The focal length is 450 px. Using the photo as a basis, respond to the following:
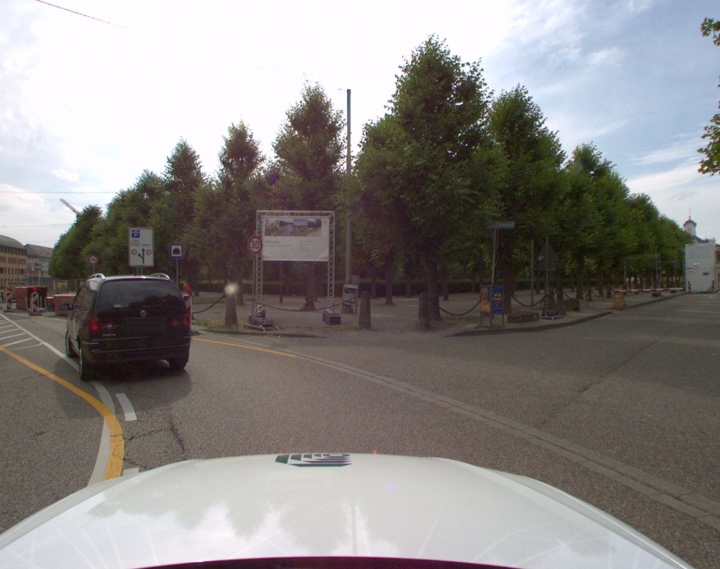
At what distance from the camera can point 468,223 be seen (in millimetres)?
16214

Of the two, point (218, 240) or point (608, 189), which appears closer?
point (218, 240)

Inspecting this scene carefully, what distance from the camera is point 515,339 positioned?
1246 cm

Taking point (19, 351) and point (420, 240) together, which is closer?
point (19, 351)

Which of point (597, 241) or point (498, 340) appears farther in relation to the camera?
point (597, 241)

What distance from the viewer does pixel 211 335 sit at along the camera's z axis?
1299cm

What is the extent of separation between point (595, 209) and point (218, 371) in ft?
86.0

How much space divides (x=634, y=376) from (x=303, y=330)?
8.32 m

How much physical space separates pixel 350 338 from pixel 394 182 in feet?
15.9

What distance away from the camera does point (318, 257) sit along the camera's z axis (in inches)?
626

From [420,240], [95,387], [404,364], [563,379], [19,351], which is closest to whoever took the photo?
[95,387]

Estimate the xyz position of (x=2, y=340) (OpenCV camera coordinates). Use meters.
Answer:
(-10.56, 1.62, 12.22)

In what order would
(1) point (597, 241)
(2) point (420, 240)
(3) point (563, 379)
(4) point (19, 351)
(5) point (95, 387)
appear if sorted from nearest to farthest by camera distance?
1. (5) point (95, 387)
2. (3) point (563, 379)
3. (4) point (19, 351)
4. (2) point (420, 240)
5. (1) point (597, 241)

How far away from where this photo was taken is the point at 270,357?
929cm

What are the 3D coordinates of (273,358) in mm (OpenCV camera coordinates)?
(-1782, 1468, 8971)

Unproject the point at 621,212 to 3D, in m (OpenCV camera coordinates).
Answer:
(16.31, -4.52, 31.06)

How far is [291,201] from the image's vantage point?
19.3m

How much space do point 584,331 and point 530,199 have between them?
8.04 metres

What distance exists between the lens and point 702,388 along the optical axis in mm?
6816

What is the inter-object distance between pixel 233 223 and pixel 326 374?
18761 mm

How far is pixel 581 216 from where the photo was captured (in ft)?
86.5

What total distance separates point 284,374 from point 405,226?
31.6 ft

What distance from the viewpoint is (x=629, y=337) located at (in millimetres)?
12745
